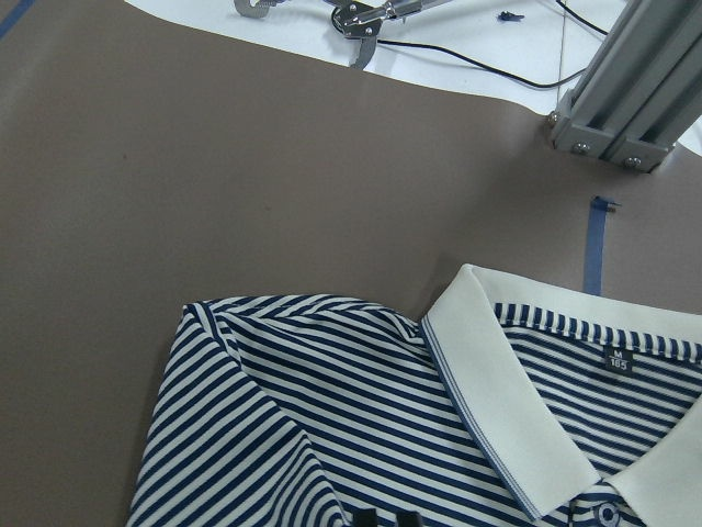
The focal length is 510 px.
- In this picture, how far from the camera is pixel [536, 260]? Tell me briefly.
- The photo places pixel [536, 260] at a depth of 29.0 cm.
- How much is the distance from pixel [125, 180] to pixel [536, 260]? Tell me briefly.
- Pixel [125, 180] and pixel [536, 260] sit about 23.8 cm from each other.
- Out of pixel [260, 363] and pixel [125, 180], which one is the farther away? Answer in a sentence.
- Comparing how far pixel [260, 363] and pixel [125, 180] are from the camera, the farther is pixel [125, 180].
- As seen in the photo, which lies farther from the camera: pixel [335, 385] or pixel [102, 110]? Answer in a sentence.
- Of pixel [335, 385] and pixel [102, 110], the camera is farther from pixel [102, 110].
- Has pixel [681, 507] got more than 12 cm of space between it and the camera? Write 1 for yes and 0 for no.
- 1
